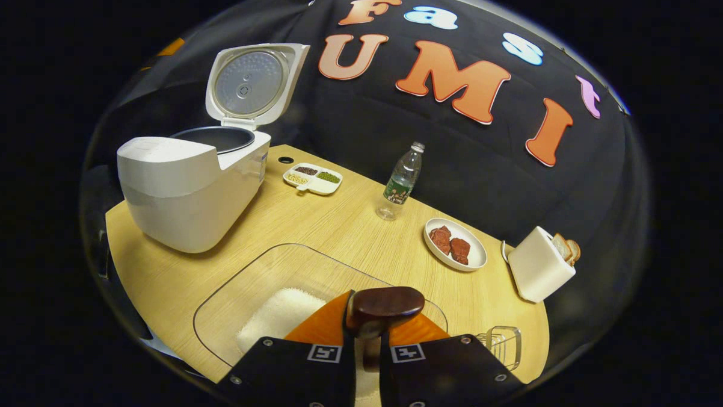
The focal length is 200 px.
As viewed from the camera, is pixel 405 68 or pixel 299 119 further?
pixel 299 119

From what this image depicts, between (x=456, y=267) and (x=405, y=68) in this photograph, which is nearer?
(x=456, y=267)

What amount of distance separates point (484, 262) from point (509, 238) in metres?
0.388

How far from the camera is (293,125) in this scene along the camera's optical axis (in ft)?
2.845

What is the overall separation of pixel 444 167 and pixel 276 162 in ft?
2.012

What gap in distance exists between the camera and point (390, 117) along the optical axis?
65.4cm

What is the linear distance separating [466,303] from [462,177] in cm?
49.7

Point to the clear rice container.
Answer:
(266, 295)

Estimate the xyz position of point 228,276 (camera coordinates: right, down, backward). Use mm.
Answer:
(-200, 122, -221)

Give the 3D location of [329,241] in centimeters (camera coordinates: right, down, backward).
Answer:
(-6.5, 8.5, -37.8)

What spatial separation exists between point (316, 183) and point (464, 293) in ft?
1.660

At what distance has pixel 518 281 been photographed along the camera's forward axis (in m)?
0.354

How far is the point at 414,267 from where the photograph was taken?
0.370m

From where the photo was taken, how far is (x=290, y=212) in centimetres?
42.5

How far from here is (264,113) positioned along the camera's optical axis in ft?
1.180

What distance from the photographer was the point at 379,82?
1.964 feet

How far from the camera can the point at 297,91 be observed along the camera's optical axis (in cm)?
75.8
